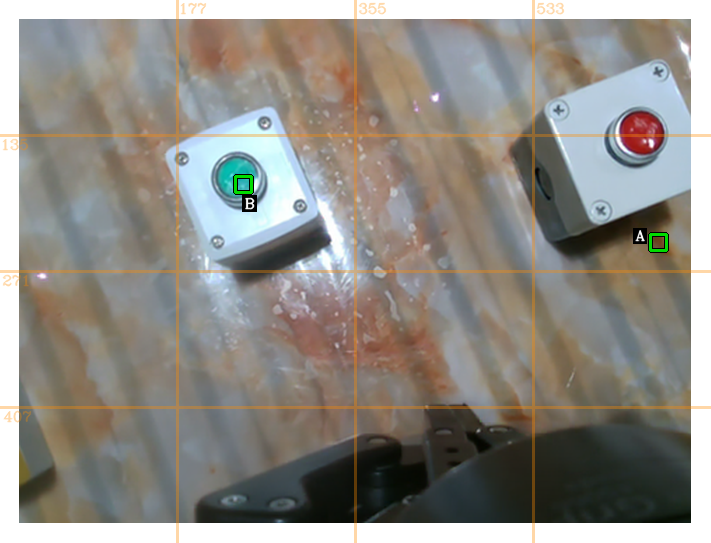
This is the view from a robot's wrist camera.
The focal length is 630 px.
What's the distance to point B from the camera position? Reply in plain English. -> It's about 351 millimeters away.
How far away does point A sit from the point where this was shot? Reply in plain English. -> Around 434 millimeters.
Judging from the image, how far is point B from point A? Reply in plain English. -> Around 281 millimeters, point to point.
